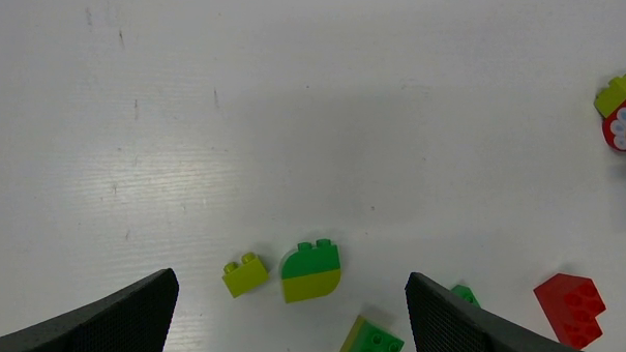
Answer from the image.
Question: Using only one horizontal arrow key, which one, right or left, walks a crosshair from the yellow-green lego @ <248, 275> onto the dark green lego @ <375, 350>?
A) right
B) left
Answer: A

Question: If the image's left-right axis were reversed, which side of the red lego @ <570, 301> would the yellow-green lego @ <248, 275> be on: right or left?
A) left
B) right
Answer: B

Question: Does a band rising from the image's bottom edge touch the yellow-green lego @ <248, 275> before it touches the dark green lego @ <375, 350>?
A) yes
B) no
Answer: B

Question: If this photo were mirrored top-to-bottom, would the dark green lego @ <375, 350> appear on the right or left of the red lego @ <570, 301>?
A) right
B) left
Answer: B

